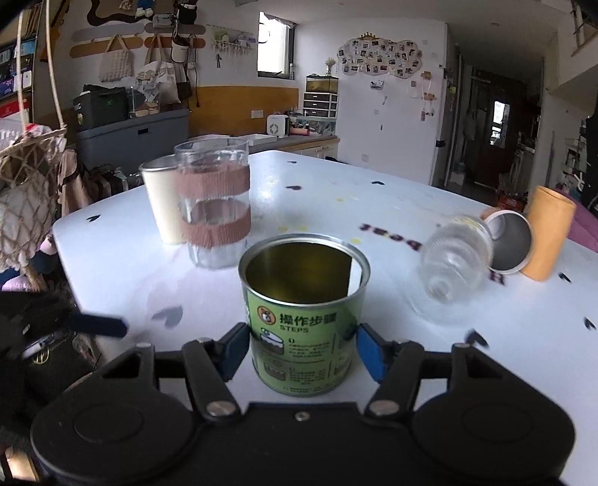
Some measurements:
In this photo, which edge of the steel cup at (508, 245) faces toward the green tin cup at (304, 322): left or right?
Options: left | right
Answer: left
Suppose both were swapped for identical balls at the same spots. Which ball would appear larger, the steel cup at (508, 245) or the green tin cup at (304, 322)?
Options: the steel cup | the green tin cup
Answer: the green tin cup
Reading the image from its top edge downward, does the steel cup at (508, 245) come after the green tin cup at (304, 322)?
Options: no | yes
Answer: no
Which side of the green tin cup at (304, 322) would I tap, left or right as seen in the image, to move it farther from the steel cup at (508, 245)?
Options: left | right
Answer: right
